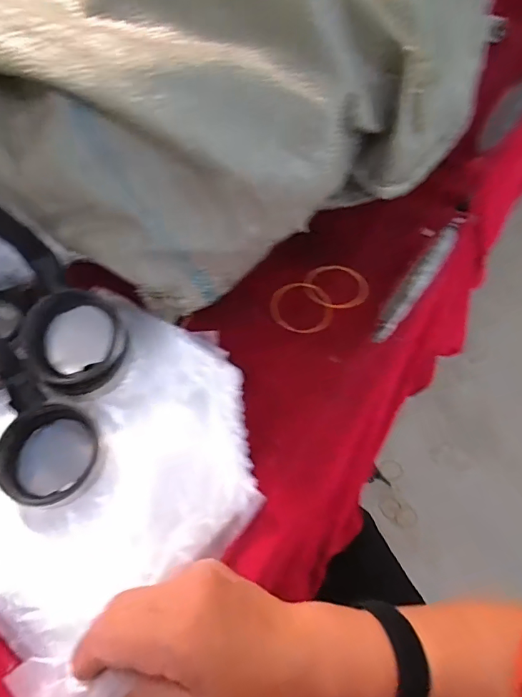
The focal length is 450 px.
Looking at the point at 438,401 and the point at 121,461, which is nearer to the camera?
the point at 121,461

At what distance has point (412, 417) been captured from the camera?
100.3 centimetres

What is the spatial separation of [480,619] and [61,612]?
259mm

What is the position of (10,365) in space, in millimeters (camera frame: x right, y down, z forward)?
(-181, 12, 324)

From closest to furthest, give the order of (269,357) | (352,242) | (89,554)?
1. (89,554)
2. (269,357)
3. (352,242)

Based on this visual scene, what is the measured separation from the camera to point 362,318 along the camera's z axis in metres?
0.372

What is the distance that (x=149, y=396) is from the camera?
1.106 feet

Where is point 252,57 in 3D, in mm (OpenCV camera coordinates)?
(-6, -194, 300)

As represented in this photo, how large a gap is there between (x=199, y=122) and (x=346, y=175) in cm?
12.7

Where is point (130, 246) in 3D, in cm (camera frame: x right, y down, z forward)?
(-9.5, -7.4, 32.6)

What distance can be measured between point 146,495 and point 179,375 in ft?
0.297

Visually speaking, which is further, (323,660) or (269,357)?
(269,357)

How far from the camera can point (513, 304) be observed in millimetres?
1212

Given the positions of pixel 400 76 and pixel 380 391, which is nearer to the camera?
pixel 400 76

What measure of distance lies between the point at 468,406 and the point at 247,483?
0.893 metres

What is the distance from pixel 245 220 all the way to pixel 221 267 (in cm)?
4.5

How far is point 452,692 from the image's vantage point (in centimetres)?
26.7

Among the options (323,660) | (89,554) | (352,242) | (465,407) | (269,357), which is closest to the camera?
(323,660)

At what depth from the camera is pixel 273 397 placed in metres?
0.339

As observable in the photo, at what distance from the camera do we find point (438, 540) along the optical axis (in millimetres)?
931

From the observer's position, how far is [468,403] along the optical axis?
1.048 metres

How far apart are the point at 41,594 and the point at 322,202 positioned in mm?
331

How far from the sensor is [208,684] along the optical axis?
0.209m
